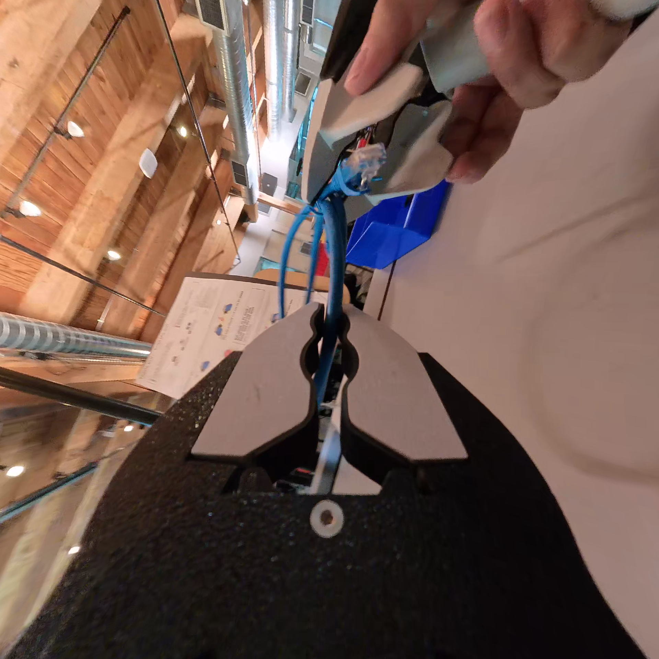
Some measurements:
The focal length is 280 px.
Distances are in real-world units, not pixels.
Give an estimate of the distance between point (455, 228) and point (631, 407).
12.2 inches
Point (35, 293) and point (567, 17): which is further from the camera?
Point (35, 293)
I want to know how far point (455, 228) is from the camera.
15.2 inches
